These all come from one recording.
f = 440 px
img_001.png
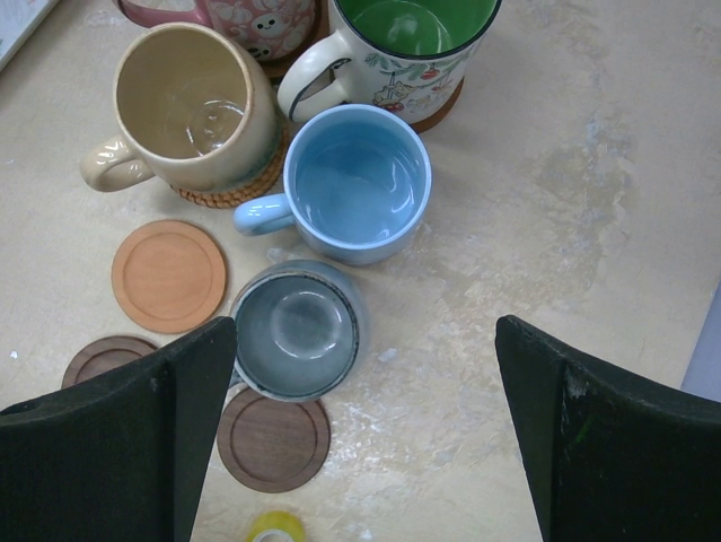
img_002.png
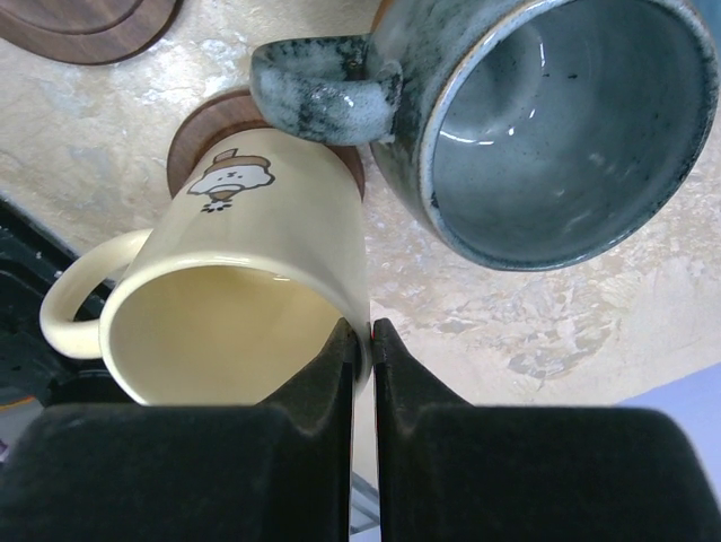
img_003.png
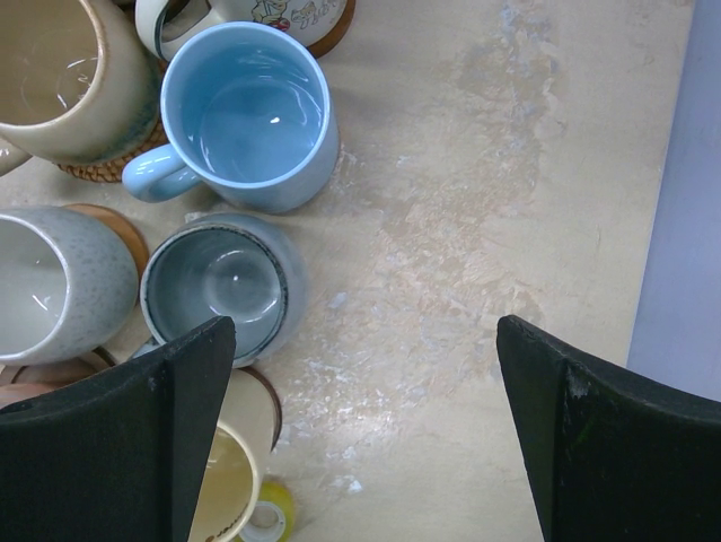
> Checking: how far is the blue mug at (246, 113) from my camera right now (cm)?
31.9 cm
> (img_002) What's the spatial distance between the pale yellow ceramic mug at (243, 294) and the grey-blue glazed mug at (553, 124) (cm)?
14.6 cm
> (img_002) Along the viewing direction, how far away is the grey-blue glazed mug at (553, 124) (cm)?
18.1 cm
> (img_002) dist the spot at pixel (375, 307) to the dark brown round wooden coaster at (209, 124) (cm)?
13.9 cm
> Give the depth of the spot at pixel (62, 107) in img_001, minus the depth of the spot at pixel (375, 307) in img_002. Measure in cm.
8.6 cm
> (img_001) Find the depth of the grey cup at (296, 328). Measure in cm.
34.7 cm
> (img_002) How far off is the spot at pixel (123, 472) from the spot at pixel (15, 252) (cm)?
24.2 cm
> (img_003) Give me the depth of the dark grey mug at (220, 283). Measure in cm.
32.2 cm
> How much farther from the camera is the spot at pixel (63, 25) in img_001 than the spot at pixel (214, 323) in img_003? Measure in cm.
22.3 cm
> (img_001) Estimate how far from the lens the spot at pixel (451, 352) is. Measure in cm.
36.6 cm
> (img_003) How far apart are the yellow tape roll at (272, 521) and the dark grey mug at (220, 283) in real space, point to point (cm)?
18.6 cm
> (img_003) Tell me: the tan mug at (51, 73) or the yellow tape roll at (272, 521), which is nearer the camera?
the tan mug
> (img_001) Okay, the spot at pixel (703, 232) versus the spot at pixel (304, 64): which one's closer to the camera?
the spot at pixel (304, 64)
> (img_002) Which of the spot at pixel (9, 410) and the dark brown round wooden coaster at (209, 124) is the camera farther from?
the spot at pixel (9, 410)
